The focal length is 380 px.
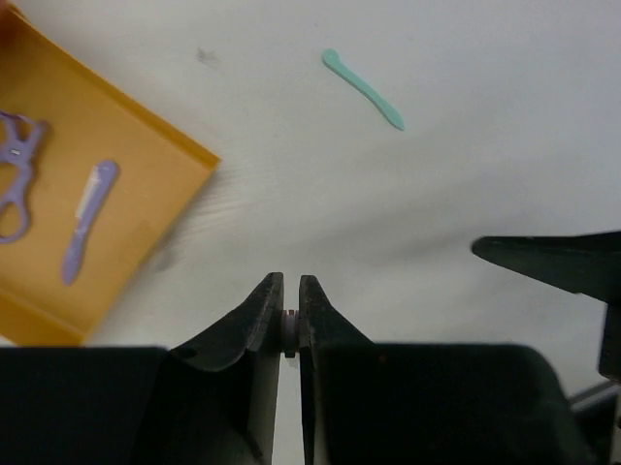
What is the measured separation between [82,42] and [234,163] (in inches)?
5.94

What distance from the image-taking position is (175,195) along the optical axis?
0.320m

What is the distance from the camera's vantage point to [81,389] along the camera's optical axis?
0.031 m

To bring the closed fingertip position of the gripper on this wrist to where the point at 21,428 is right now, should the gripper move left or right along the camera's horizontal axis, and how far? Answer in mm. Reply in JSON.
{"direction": "left", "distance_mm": 17}

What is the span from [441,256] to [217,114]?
25.8 cm

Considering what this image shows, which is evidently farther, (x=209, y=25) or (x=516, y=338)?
(x=516, y=338)

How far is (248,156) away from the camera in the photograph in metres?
0.338

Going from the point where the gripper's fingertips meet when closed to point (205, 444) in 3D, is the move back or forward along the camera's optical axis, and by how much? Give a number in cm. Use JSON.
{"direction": "back", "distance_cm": 9.2}

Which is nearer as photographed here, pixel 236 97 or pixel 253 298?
pixel 253 298

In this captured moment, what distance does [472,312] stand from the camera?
0.405 m

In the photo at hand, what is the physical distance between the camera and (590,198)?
1.458ft

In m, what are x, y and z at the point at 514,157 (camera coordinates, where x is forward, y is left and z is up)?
(0.414, -0.229, 0.089)

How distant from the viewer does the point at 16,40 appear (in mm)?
281

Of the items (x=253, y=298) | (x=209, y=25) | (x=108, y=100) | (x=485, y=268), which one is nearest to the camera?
(x=253, y=298)

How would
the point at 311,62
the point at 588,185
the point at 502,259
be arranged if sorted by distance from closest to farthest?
the point at 502,259
the point at 311,62
the point at 588,185

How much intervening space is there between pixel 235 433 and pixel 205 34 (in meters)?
0.341

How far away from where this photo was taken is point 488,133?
1.326 ft

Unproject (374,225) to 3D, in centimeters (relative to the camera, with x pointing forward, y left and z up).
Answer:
(37.1, -6.6, 1.3)

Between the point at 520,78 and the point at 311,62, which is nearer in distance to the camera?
the point at 311,62

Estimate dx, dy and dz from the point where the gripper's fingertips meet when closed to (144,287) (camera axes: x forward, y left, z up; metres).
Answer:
(0.168, 0.131, -0.024)

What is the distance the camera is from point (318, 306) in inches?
4.19

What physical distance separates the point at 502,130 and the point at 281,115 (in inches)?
9.59

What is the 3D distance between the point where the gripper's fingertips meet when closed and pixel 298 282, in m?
0.204

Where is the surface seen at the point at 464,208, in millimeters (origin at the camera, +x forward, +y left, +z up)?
(398, -166, 32)

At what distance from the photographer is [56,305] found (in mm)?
298

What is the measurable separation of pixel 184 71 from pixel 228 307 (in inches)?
8.17

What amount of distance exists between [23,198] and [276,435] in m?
0.293
